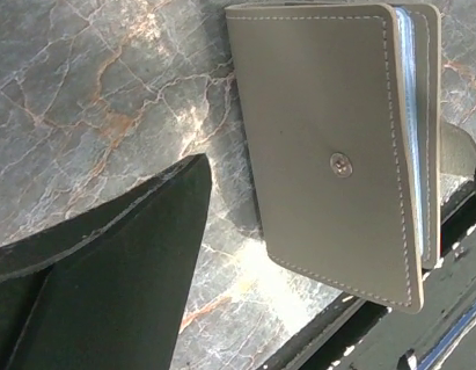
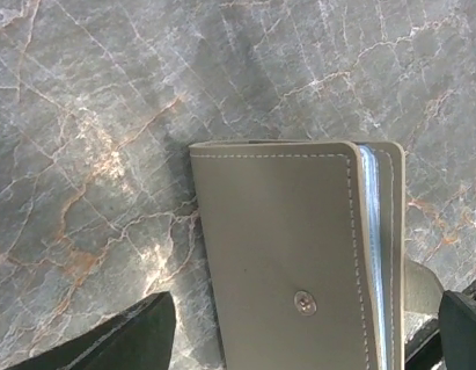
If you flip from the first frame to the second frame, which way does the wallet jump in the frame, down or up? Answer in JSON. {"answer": "down"}
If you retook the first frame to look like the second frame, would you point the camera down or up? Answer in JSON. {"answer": "up"}
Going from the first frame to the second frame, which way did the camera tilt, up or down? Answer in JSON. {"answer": "up"}
